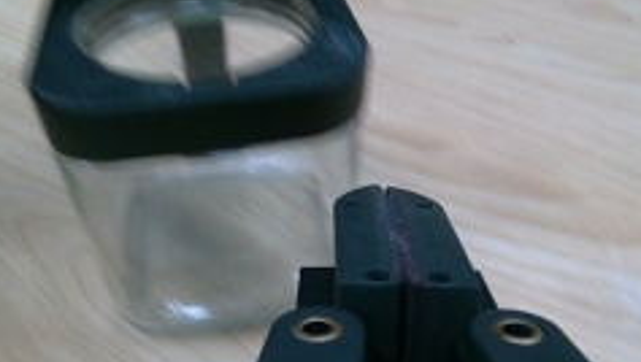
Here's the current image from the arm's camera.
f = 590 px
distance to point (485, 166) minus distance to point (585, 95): -3.7 cm
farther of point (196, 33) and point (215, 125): point (196, 33)
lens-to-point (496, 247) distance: 19.5 cm
